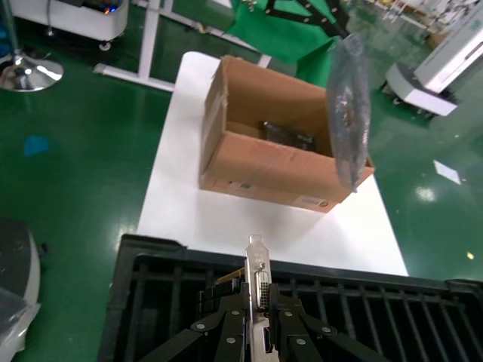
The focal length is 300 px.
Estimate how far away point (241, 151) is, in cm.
52.2
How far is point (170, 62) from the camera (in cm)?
205.1
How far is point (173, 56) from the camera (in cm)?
211.1
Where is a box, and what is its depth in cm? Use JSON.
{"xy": [244, 165], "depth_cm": 55.2}
